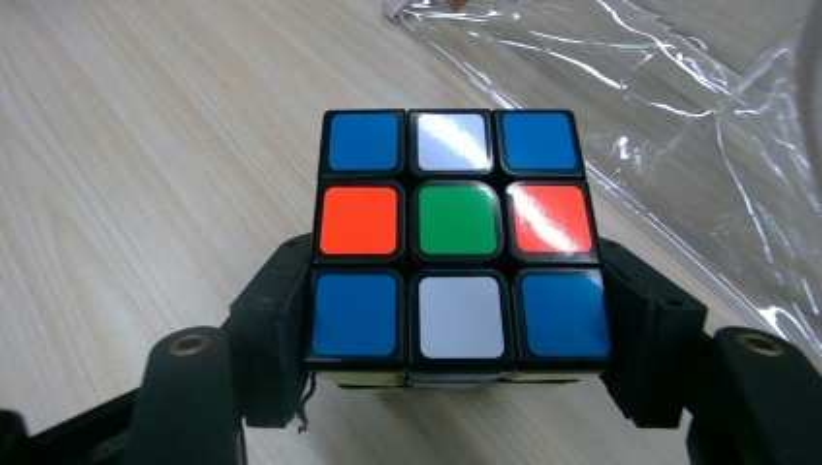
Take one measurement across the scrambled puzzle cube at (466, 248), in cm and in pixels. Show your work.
Real span ≈ 4.8 cm
Edges: (313, 248), (596, 248)
Span in pixels = 596 − 313 = 283 px
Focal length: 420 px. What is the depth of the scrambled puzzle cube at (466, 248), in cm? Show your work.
Distance = focal length × real span ÷ span in pixels = 420 × 4.8 ÷ 283 = 7.1 cm
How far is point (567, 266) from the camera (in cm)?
7.0
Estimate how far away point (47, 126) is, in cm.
17.6
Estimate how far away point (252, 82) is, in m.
0.189
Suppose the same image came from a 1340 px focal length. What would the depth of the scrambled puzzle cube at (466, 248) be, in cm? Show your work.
Distance = focal length × real span ÷ span in pixels = 1340 × 4.8 ÷ 283 = 22.7 cm
